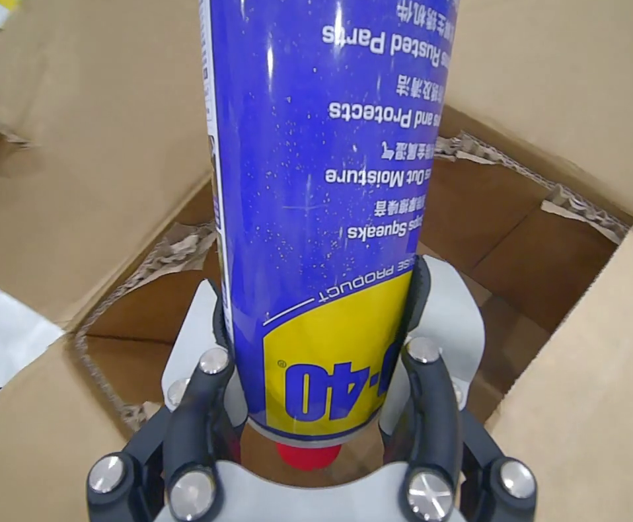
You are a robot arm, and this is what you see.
d(the spray can located at column 320, row 113, point column 478, row 244) (cm)	21.9
the spray can located at column 320, row 113 z distance from camera (cm)	6.6
point column 528, row 191 observed depth (cm)	16.3
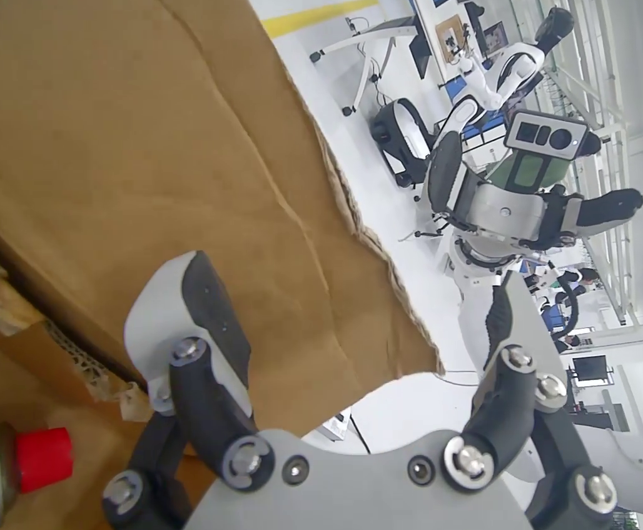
d(point column 475, row 184, point column 606, row 34) (cm)	828.0
point column 620, row 30 z distance from camera (cm)	448.2
point column 528, row 213 observed depth (cm)	21.4
